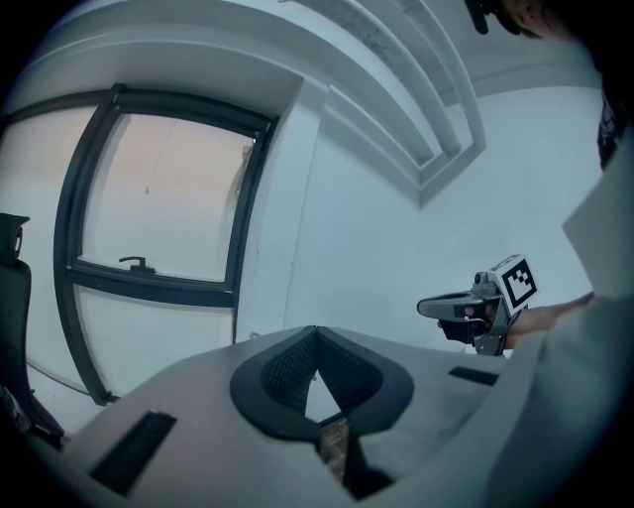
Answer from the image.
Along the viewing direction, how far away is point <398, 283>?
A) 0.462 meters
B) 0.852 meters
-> B)
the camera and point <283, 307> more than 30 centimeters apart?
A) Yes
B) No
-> A)
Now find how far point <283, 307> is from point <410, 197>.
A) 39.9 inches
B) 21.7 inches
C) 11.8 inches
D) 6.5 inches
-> A)
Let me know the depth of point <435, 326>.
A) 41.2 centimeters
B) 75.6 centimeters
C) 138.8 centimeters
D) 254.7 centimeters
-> B)
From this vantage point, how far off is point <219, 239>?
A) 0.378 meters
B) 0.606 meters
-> B)
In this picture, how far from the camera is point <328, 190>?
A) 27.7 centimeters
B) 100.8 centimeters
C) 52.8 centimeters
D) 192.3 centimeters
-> C)
